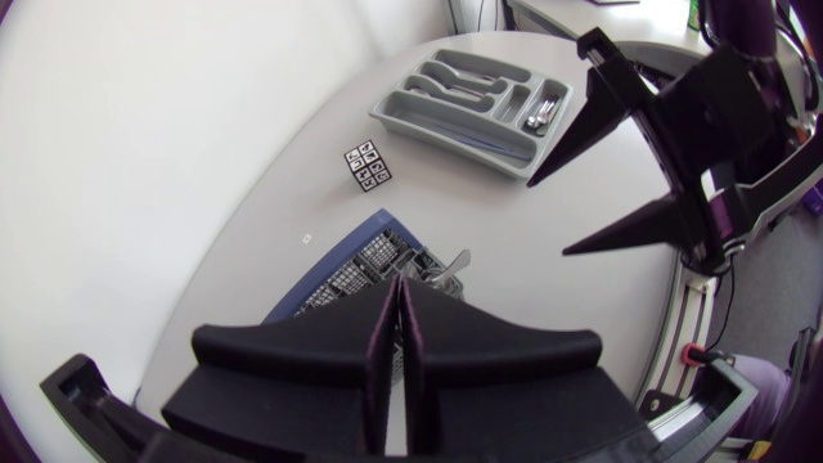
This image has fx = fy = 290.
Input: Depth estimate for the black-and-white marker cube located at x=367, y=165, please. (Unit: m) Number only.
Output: 0.511
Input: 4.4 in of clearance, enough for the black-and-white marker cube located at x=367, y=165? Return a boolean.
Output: True
